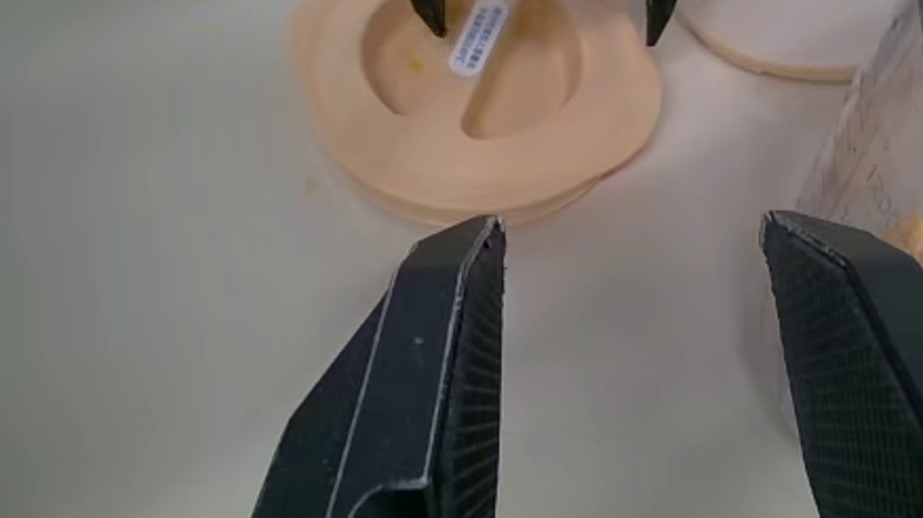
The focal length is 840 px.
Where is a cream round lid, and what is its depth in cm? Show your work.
Position in the image: (502, 116)
Edge pixels: (305, 104), (655, 68)
Size in the image = √((655 − 305)² + (104 − 68)²) = 352 px
Actual size ≈ 13.1 cm
Distance = focal length × actual size ÷ size in the image = 840 × 13.1 ÷ 352 = 31.3 cm
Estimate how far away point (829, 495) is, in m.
0.08
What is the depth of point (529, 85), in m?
0.30
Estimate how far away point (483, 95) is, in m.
0.30
